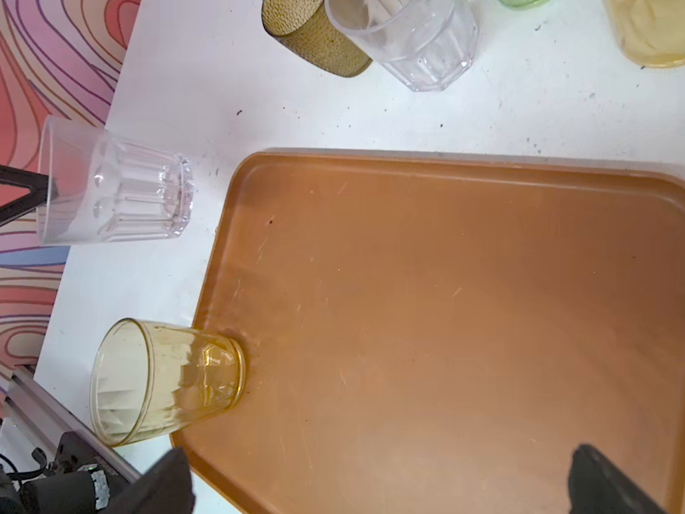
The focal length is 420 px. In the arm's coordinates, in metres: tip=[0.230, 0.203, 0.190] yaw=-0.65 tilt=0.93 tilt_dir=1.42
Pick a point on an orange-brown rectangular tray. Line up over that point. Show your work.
Orange-brown rectangular tray: pixel (469, 316)
Going straight down, the gripper lands at: (537, 412)
Gap right in the picture ≈ -0.035 m
Gap up in the picture ≈ 0.051 m
Picture right, in the arm's axes = (cos(yaw), sin(yaw)) = (cos(-0.65), sin(-0.65)) = (0.796, -0.605)
Picture up, in the arm's axes = (-sin(yaw), cos(yaw)) = (0.605, 0.796)
Move = gap right · picture right + gap up · picture up = -0.035 · (0.796, -0.605) + 0.051 · (0.605, 0.796) = (0.003, 0.062) m
Target = tip + move = (0.230, 0.203) + (0.003, 0.062) = (0.233, 0.265) m
Length of the move = √(0.003² + 0.062²) = 0.062 m
Lined up before moving (within 0.02 m)? 0.062 ≥ 0.02, so no
